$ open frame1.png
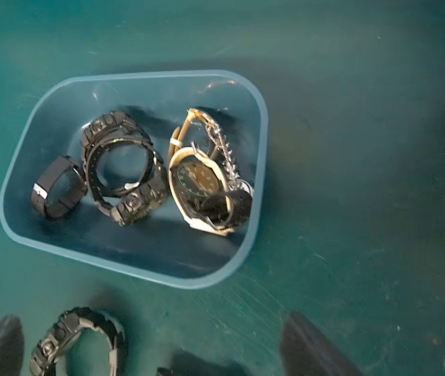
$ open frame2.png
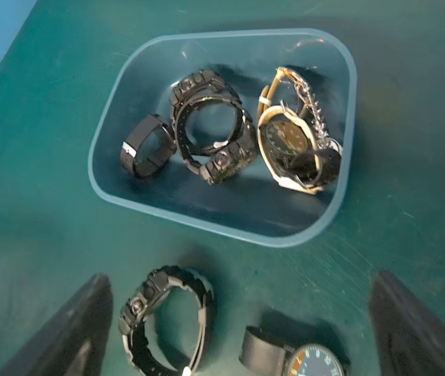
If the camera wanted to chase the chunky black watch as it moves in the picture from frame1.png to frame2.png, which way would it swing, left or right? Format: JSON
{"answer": "right"}

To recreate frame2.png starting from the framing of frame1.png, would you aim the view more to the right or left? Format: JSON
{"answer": "left"}

